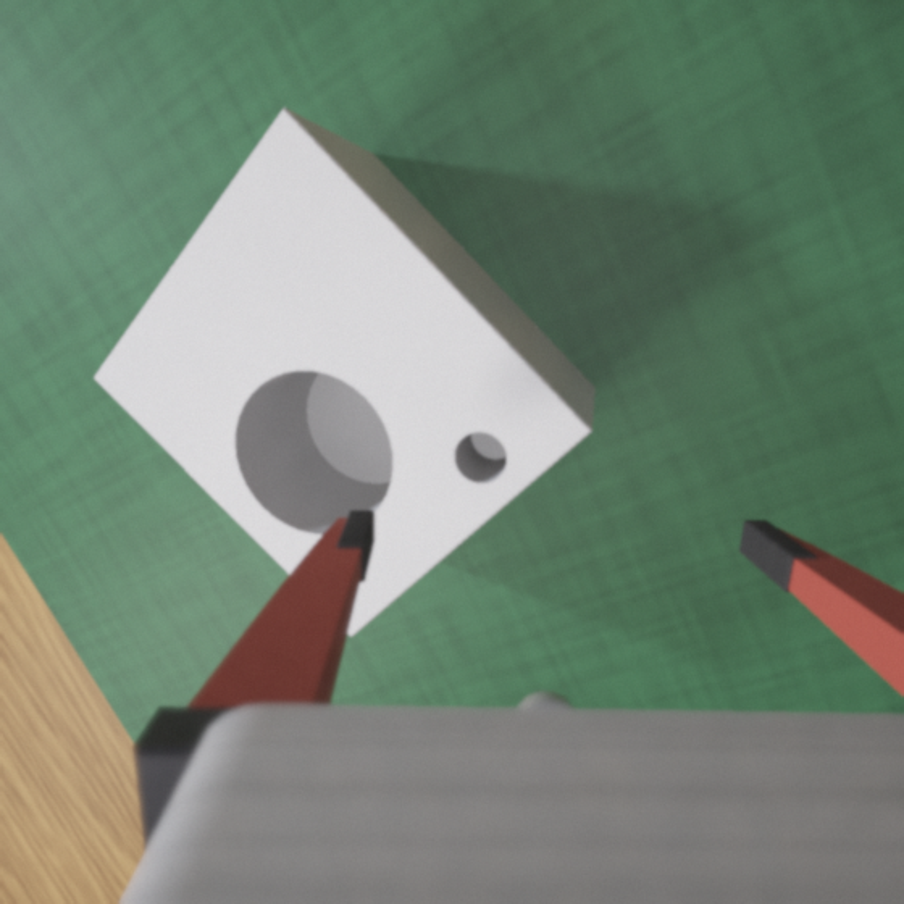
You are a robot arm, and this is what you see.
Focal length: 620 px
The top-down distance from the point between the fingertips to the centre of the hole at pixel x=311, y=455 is 6.6 cm.
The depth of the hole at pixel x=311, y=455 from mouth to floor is 4.4 cm.
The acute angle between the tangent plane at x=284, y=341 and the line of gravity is 90°.
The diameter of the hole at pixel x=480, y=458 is 1.3 cm.
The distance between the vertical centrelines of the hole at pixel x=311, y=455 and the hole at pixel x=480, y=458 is 4.5 cm.
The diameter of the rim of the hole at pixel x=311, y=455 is 4.5 cm.
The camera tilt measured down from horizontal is 69°.
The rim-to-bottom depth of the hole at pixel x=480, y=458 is 2.2 cm.
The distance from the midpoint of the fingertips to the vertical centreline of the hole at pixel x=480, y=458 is 2.3 cm.
